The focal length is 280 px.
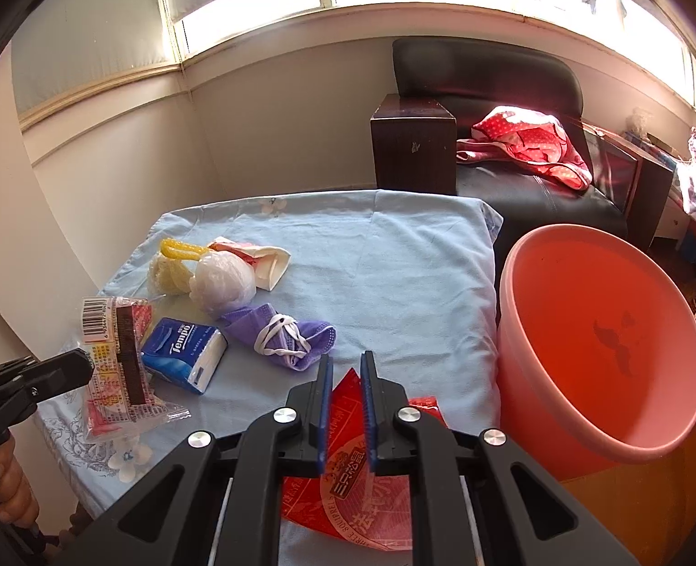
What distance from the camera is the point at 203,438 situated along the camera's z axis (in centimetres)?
6.3

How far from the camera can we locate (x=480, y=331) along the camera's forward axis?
17.9cm

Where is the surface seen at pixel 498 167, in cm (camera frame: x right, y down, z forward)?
(43.7, -33.6, 68.2)

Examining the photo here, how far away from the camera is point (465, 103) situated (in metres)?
0.788

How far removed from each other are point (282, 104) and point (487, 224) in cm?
118.5

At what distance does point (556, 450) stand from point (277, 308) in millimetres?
244

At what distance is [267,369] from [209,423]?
0.207ft

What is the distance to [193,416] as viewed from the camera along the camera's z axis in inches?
6.77

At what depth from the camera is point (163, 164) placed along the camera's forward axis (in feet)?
3.228

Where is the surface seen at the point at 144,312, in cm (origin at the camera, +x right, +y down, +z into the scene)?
(-12.0, 1.7, 13.3)

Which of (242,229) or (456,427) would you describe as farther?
(242,229)

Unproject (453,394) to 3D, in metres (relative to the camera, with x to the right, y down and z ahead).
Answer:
(0.066, 0.069, 0.158)

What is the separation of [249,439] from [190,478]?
0.022 meters

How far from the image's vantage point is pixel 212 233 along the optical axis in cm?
37.7

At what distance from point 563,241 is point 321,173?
1.299m

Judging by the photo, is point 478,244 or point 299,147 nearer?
point 478,244

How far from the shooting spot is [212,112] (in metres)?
1.114

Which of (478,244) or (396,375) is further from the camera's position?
(478,244)

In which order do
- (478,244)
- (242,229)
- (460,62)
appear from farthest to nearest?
(460,62)
(242,229)
(478,244)

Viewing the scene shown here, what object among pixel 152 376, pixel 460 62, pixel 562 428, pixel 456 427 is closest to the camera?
pixel 562 428

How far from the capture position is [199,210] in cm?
42.2

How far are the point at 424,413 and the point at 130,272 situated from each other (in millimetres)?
456

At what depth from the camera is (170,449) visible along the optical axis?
5.89 inches
